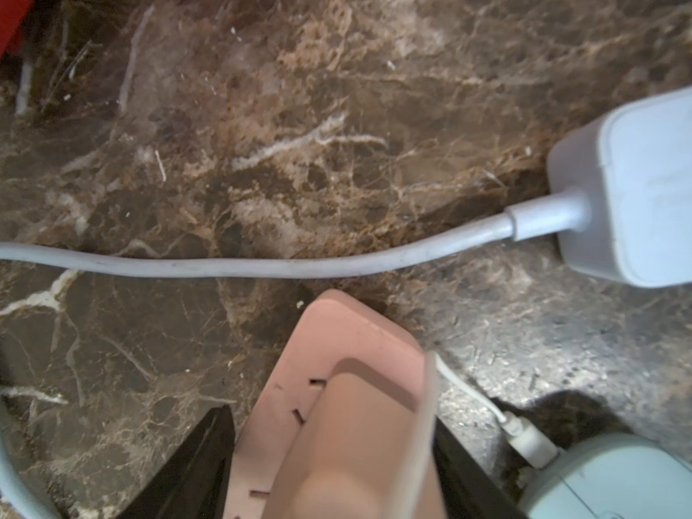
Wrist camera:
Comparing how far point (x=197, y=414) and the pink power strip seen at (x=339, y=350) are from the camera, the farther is point (x=197, y=414).
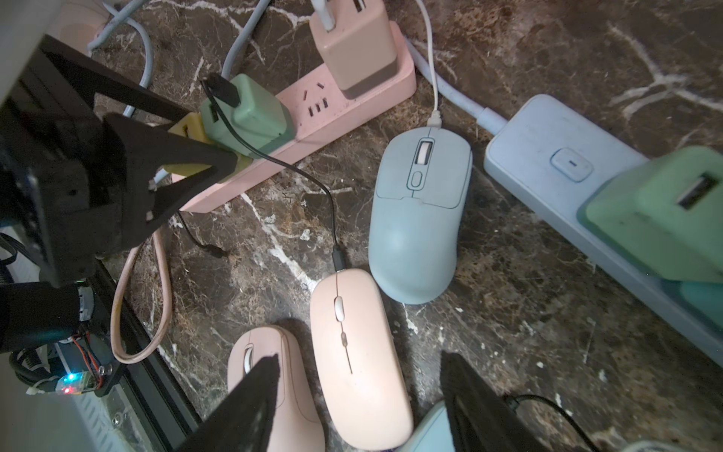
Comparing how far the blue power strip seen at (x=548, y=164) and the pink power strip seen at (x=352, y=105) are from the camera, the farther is the pink power strip.
